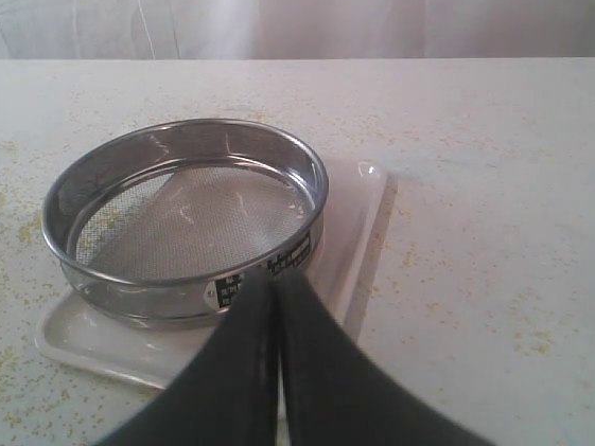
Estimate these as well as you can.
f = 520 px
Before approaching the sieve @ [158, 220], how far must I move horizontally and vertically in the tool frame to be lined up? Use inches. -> left 3.5 inches; down 4.8 inches
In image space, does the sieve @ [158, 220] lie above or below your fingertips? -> above
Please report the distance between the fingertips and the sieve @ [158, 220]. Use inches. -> approximately 13.2 inches
